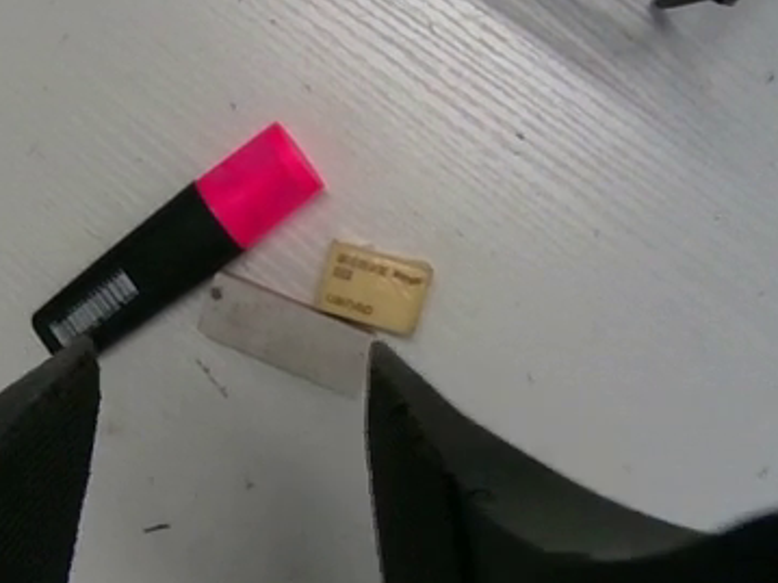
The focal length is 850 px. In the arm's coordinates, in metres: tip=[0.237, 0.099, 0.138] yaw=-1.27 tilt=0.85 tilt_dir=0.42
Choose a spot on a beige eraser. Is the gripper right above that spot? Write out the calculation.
Beige eraser: at (375, 289)
Going straight down, the gripper lands at: (299, 301)
Error right in the picture ≈ 0.024 m
Error up in the picture ≈ 0.005 m
Picture right, in the arm's axes = (cos(yaw), sin(yaw)) = (cos(-1.27), sin(-1.27)) = (0.296, -0.955)
Picture up, in the arm's axes = (-sin(yaw), cos(yaw)) = (0.955, 0.296)
Move = error right × picture right + error up × picture up = 0.024 × (0.296, -0.955) + 0.005 × (0.955, 0.296) = (0.012, -0.021) m
Goal = tip + move = (0.237, 0.099) + (0.012, -0.021) = (0.249, 0.078) m
Distance to move = √(0.012² + (-0.021)²) = 0.024 m
Lined up (within 0.02 m)? 0.024 ≥ 0.02, so no
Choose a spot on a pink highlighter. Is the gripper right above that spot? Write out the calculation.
Pink highlighter: at (263, 180)
Going straight down, the gripper lands at: (299, 301)
Error right in the picture ≈ -0.011 m
Error up in the picture ≈ 0.038 m
Picture right, in the arm's axes = (cos(yaw), sin(yaw)) = (cos(-1.27), sin(-1.27)) = (0.296, -0.955)
Picture up, in the arm's axes = (-sin(yaw), cos(yaw)) = (0.955, 0.296)
Move = error right × picture right + error up × picture up = -0.011 × (0.296, -0.955) + 0.038 × (0.955, 0.296) = (0.033, 0.022) m
Goal = tip + move = (0.237, 0.099) + (0.033, 0.022) = (0.270, 0.121) m
Distance to move = √(0.033² + 0.022²) = 0.040 m
Lined up (within 0.02 m)? 0.040 ≥ 0.02, so no
